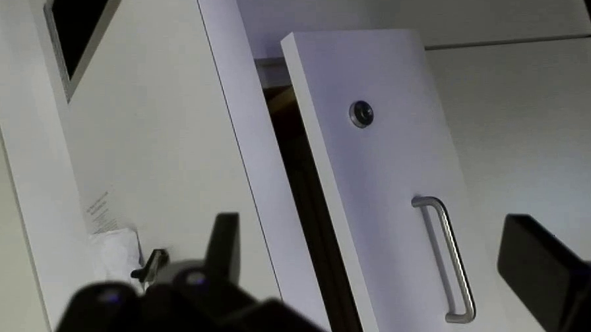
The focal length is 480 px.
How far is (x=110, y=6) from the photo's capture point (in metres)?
0.568

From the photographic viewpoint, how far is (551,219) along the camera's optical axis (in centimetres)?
70.4

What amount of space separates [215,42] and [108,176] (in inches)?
14.86

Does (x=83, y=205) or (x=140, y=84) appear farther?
(x=83, y=205)

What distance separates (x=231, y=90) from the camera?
0.410 meters

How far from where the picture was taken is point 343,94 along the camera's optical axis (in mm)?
421

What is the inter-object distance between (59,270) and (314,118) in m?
0.656

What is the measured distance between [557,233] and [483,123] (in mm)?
200

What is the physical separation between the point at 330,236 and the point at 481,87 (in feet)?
1.264

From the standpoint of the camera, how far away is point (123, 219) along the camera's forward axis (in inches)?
26.61

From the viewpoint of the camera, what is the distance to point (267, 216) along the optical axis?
0.398 meters

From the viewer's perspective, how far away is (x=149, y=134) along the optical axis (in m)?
0.543

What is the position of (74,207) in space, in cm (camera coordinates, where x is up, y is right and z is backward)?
(-7.7, -40.6, -87.3)

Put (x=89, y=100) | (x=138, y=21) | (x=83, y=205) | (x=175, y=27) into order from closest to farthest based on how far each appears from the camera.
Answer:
(x=175, y=27) → (x=138, y=21) → (x=89, y=100) → (x=83, y=205)

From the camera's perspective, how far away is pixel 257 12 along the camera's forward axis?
473mm

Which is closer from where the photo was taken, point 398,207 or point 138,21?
point 398,207

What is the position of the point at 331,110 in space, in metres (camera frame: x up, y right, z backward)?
(0.047, 0.030, -0.409)

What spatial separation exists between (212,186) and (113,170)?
0.299 meters

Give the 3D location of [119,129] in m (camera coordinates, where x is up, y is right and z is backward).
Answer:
(0.048, -0.231, -0.625)

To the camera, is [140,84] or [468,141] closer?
[140,84]

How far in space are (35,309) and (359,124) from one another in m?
0.690

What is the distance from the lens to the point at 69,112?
2.704 feet

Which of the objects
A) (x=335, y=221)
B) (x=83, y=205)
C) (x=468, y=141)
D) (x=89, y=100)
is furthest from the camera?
(x=83, y=205)
